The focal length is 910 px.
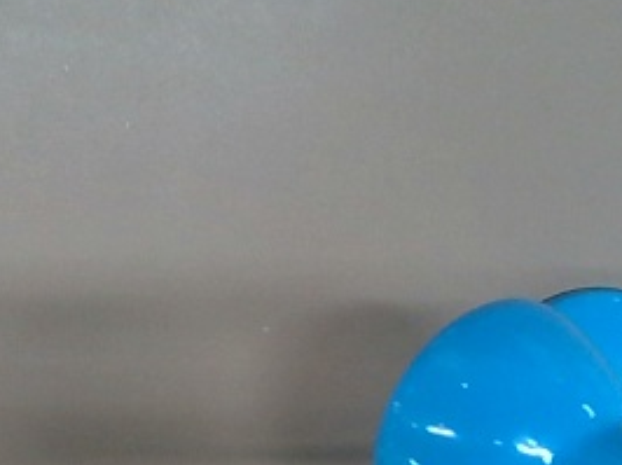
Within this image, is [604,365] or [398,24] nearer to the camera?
[604,365]

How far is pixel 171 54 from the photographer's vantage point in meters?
0.543

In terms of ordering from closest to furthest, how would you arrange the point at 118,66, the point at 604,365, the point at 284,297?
the point at 604,365
the point at 118,66
the point at 284,297

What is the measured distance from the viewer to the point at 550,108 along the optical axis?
0.589 meters

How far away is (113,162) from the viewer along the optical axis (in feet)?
1.783

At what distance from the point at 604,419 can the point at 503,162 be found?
261 mm

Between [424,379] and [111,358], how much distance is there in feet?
0.850

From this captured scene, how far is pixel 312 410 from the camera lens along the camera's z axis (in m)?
0.586

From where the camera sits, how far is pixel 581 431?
1.138 ft

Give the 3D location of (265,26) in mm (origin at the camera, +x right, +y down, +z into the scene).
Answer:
(-29, -119, 551)

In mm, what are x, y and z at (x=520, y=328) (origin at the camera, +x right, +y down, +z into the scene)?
(81, 39, 377)

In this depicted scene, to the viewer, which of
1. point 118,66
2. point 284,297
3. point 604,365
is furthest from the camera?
point 284,297

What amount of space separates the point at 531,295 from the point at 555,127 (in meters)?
0.104

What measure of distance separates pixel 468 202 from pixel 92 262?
0.769 feet

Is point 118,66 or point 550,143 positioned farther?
point 550,143

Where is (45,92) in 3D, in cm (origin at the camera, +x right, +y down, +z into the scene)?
(-15.7, -8.4, 53.1)

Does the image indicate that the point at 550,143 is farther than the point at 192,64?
Yes

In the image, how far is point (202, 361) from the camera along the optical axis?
56.9cm

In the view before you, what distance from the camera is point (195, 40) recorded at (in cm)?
54.4

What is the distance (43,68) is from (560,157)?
317mm

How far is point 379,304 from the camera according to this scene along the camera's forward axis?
58.6 centimetres

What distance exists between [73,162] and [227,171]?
0.093 meters

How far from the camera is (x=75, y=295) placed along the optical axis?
0.549 m
